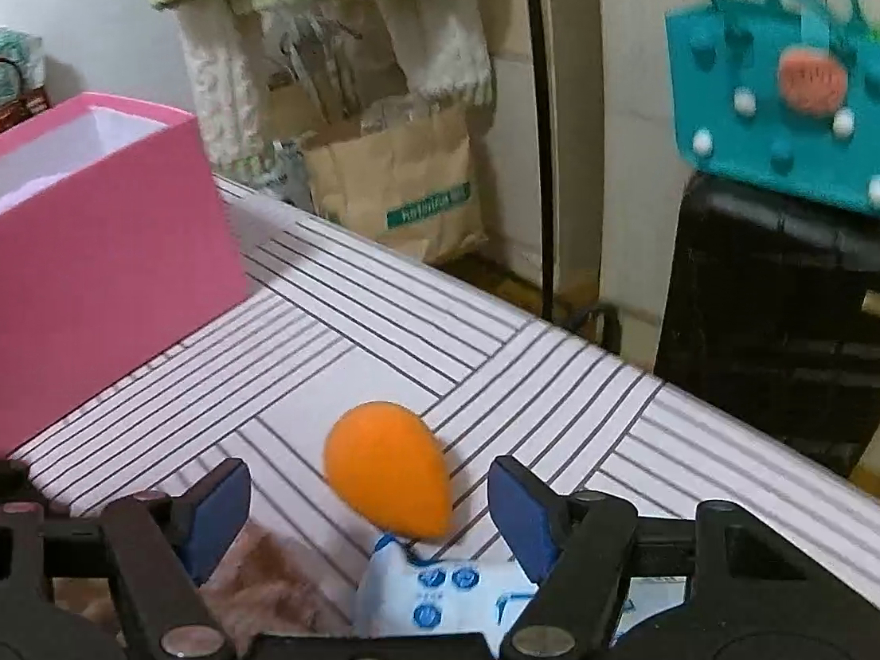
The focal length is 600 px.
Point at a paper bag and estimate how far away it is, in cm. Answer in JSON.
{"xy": [400, 184], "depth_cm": 104.2}
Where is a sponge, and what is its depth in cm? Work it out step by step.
Position in the image: (388, 470)
Opposite edges: (387, 402), (387, 531)
Span in pixels = 531 - 402 = 129 px
Actual span: about 4.2 cm
Depth = focal length * actual span / span in pixels = 600 * 4.2 / 129 = 19.5 cm
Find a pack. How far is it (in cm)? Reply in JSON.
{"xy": [440, 598], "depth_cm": 15.4}
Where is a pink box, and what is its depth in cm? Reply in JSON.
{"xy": [17, 327], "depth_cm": 23.5}
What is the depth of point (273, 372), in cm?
27.2
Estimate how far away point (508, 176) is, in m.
1.202
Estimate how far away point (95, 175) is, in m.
0.235
